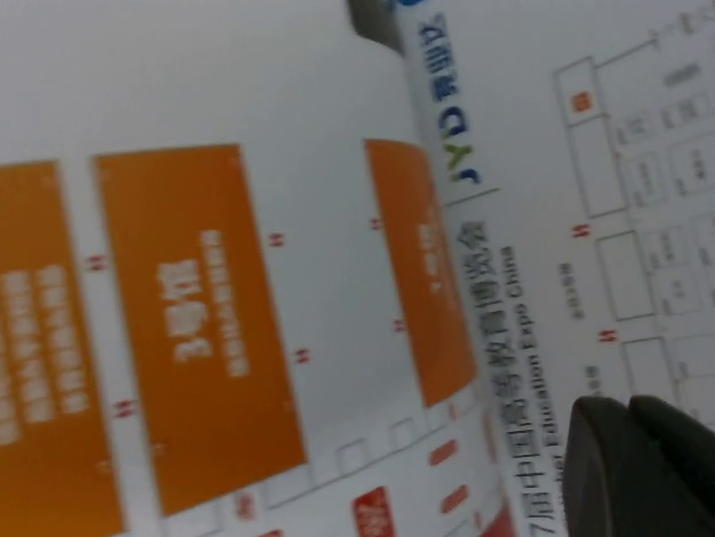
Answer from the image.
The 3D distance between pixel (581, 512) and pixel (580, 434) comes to 1 cm.
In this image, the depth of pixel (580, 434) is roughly 11 cm.
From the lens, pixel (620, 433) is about 10 cm away.
